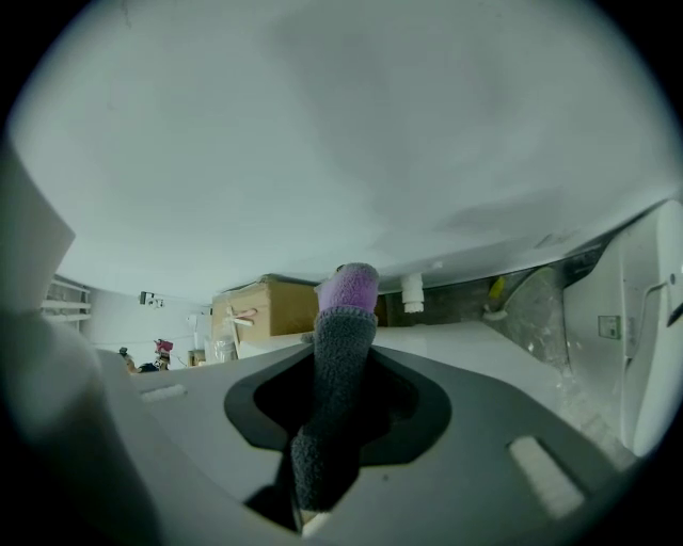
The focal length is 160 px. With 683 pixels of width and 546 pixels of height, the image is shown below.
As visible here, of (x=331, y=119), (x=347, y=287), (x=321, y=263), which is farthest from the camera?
(x=321, y=263)

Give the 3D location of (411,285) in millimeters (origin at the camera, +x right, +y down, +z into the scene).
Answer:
(178, 49, 397)

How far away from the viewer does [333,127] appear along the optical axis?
0.069 m

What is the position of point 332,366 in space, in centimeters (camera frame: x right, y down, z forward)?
(-0.6, 5.6, 8.2)

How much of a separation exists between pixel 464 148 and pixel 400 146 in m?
0.044

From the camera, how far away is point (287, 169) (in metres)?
0.093

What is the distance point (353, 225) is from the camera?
0.553 feet

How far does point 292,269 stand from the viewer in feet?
1.022

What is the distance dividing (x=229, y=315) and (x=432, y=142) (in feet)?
2.016

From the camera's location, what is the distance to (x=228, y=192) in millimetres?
104

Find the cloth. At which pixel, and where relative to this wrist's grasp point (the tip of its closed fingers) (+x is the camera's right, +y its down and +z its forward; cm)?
(336,404), offset (0.4, 2.5, -3.2)

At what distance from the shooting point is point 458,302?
656 mm

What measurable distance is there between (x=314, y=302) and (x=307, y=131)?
0.382 m

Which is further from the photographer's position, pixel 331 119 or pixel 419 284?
pixel 419 284

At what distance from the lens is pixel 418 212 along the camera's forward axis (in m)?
0.147

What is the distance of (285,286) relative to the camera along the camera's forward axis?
35.6 centimetres

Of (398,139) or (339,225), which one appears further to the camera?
(339,225)

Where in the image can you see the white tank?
(610, 325)

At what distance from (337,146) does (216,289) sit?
0.662 m
